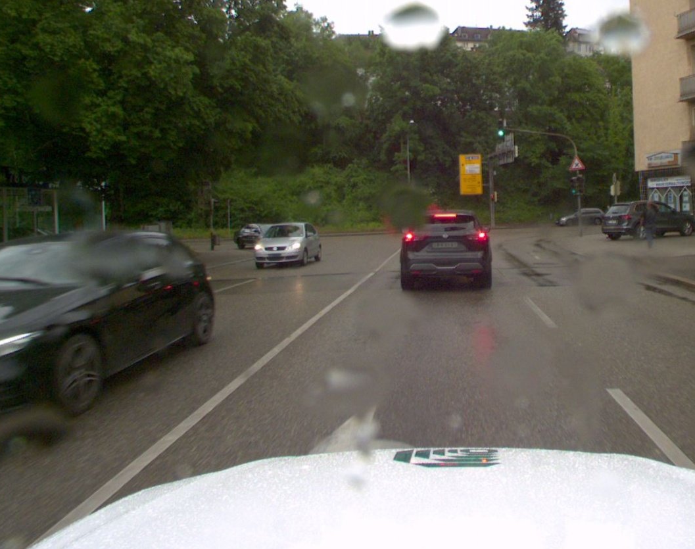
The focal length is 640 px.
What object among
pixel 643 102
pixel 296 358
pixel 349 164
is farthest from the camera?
pixel 349 164

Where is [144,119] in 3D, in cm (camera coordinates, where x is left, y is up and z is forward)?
(691, 535, 2290)

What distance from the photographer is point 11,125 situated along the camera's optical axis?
2292cm

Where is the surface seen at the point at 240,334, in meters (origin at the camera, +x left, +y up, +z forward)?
(1.36, -0.75, 8.81)

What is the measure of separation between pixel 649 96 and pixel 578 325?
26006mm

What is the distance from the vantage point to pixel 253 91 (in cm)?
2497

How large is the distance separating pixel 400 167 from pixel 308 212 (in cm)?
966

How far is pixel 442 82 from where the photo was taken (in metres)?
58.1

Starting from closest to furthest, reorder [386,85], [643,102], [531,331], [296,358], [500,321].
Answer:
[296,358], [531,331], [500,321], [643,102], [386,85]

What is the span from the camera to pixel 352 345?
7.58 metres

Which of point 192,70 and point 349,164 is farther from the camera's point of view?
point 349,164

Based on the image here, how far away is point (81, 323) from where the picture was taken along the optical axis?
5.65m

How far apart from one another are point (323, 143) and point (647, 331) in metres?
62.5

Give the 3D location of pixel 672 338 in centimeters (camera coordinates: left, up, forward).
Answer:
(-375, -74, 701)

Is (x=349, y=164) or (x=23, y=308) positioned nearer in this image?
(x=23, y=308)

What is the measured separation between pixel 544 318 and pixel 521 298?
215 centimetres

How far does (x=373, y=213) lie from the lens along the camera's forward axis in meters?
59.6

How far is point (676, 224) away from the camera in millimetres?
25697

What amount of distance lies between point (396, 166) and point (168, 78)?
127ft

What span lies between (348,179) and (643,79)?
36908 mm

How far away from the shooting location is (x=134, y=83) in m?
22.9

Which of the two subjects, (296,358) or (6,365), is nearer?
(6,365)

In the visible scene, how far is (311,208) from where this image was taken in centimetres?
6201
